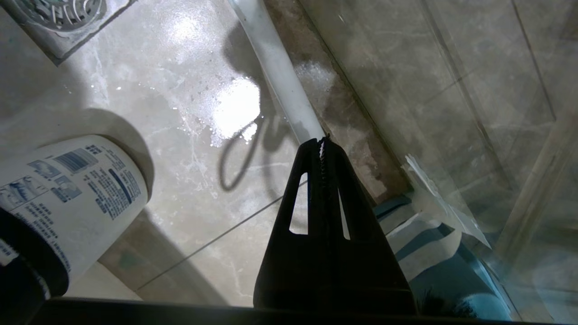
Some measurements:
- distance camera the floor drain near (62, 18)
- 11 in
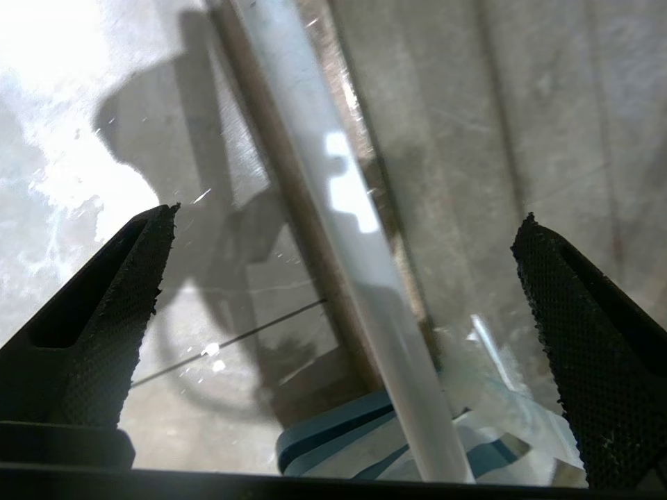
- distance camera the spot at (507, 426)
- 8 in
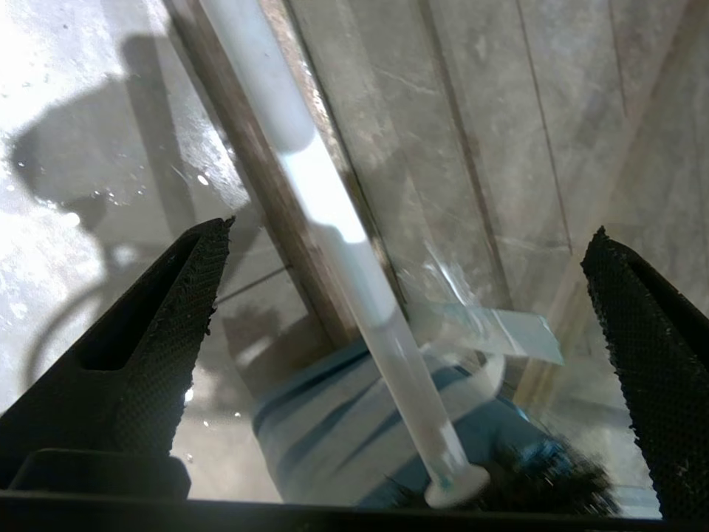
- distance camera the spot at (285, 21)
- 10 in
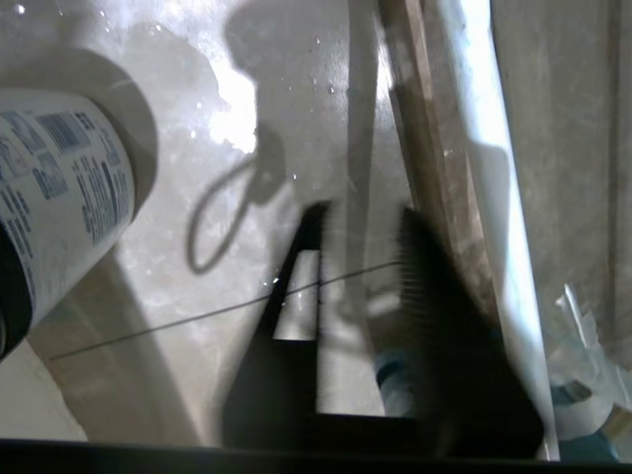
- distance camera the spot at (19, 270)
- 6 in
